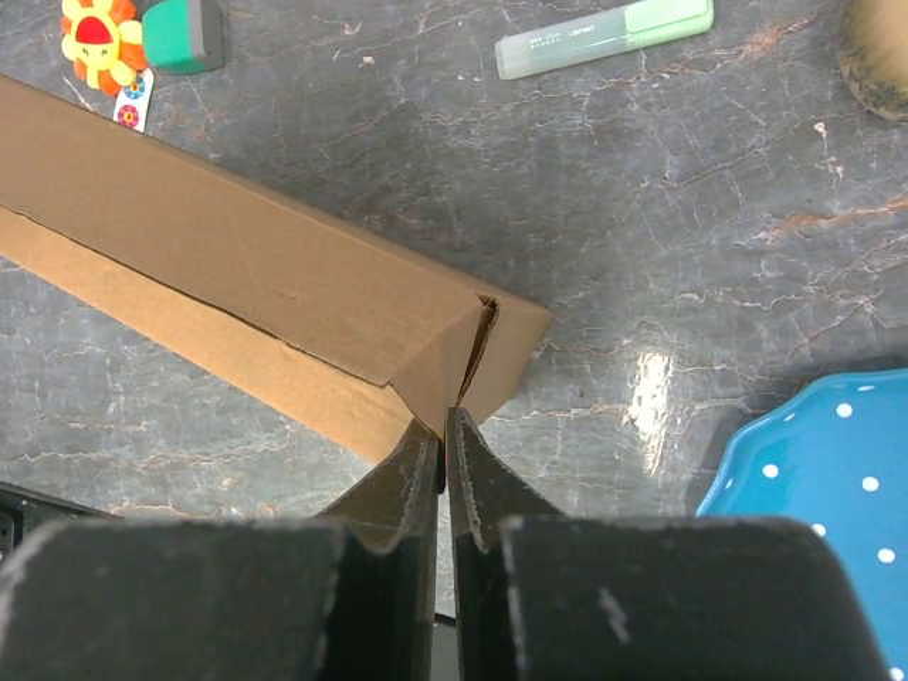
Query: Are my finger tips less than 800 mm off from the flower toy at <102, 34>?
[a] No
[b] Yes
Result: b
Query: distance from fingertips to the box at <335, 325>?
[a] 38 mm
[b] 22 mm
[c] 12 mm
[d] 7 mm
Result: a
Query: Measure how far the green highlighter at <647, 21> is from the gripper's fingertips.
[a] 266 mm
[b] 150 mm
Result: a
